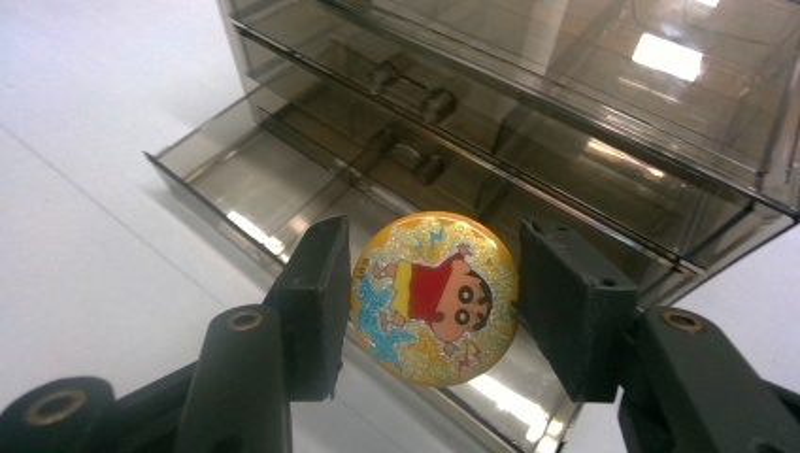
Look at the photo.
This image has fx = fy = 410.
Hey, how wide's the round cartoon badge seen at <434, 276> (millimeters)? 36 millimetres
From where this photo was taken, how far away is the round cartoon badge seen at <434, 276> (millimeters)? 87 millimetres
